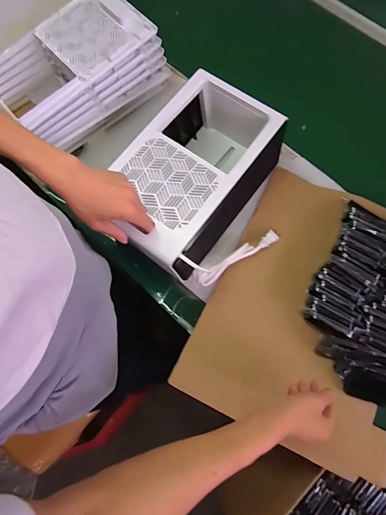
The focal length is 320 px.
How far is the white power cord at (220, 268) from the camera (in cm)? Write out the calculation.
Opposite edges: (180, 260), (276, 233)
True span ≈ 18.7 cm
Apparent span = √((276 − 180)² + (260 − 233)²) = 100 px
Distance from the camera = focal length × true span ÷ apparent span = 320 × 18.7 ÷ 100 = 59.8 cm
